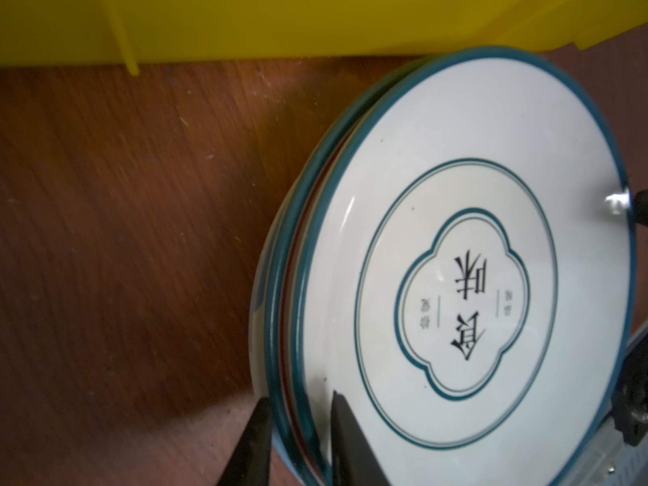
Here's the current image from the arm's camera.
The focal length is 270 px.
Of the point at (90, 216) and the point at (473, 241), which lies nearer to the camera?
the point at (90, 216)

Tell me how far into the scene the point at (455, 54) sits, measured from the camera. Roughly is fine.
4 inches

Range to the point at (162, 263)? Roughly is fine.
4 inches

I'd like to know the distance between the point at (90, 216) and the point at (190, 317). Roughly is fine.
2 inches

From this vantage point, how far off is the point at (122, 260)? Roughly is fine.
4 inches

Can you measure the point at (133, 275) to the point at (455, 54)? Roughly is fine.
6 inches

